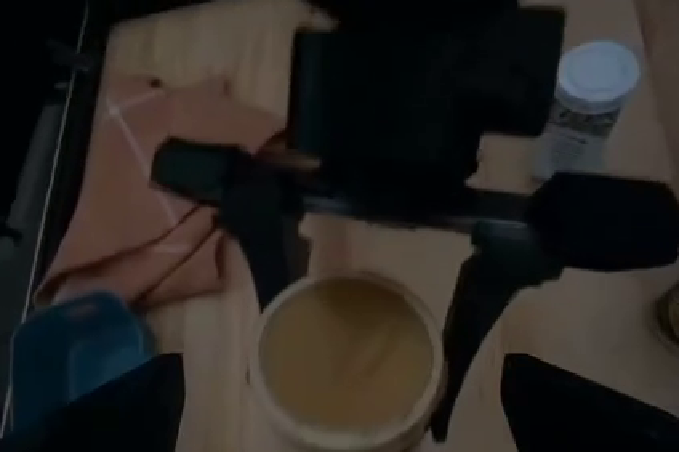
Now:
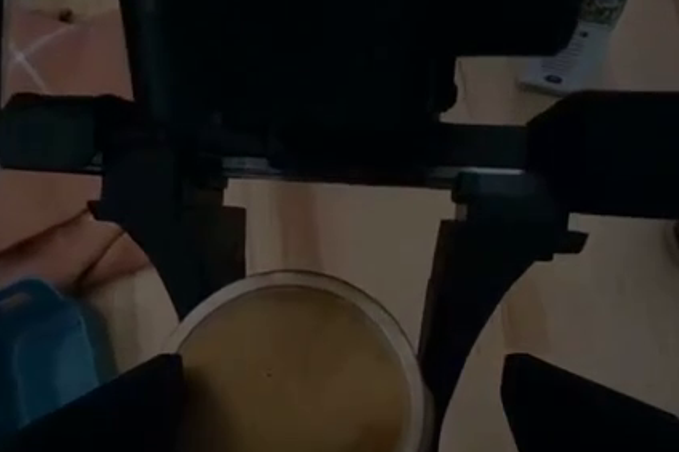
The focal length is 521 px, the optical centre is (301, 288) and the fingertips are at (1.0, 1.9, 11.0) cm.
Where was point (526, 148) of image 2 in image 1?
[528, 209]
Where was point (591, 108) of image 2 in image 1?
[569, 183]
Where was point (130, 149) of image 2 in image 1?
[244, 182]
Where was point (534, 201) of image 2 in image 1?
[529, 244]
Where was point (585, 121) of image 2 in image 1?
[565, 191]
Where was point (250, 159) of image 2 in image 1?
[324, 199]
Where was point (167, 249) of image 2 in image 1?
[263, 251]
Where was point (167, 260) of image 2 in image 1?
[262, 259]
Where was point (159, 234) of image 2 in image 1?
[259, 240]
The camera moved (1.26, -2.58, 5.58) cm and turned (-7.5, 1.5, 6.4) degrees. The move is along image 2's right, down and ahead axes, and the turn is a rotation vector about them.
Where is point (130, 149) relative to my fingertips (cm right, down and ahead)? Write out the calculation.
Match in image 1: (244, 182)
Lens distortion: small
With the camera's turn undone = (244, 182) rotated by (7.5, -1.5, -6.4) degrees = (212, 116)
Shift in x = 212 − 130 = 82 px
Pixels from centre = 212 − 301 = -89 px
Depth = (focal length × move right − pixels from centre × move ahead) ÷ shift = (521 × 1.26 − (-89) × 5.58) ÷ 82 = (656.46 − (-496.62)) ÷ 82 = 1153.08 ÷ 82 = 14.1 cm
Right of the camera = (x − centre x) × depth ÷ focal length = (130 − 301) × 14.1 ÷ 521 = -4.6 cm
Down from the camera = (y − centre y) × depth ÷ focal length = (149 − 288) × 14.1 ÷ 521 = -3.8 cm
Offset = (right, down, depth) − fingertips = (-4.6, -3.8, 14.1) − (1.0, 1.9, 11.0) = (-5.6, -5.7, 3.1) cm
If I closed now, would that point be between the fingertips? no
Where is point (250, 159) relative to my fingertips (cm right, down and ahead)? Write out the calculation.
Match in image 1: (324, 199)
Lens distortion: small
With the camera's turn undone = (324, 199) rotated by (7.5, -1.5, -6.4) degrees = (297, 126)
Shift in x = 297 − 250 = 47 px
Pixels from centre = 297 − 301 = -4 px
Depth = (focal length × move right − pixels from centre × move ahead) ÷ shift = (521 × 1.26 − (-4) × 5.58) ÷ 47 = (656.46 − (-22.32)) ÷ 47 = 678.78 ÷ 47 = 14.4 cm
Right of the camera = (x − centre x) × depth ÷ focal length = (250 − 301) × 14.4 ÷ 521 = -1.4 cm
Down from the camera = (y − centre y) × depth ÷ focal length = (159 − 288) × 14.4 ÷ 521 = -3.6 cm
Offset = (right, down, depth) − fingertips = (-1.4, -3.6, 14.4) − (1.0, 1.9, 11.0) = (-2.4, -5.5, 3.4) cm
If I closed now, would that point be between the fingertips? no
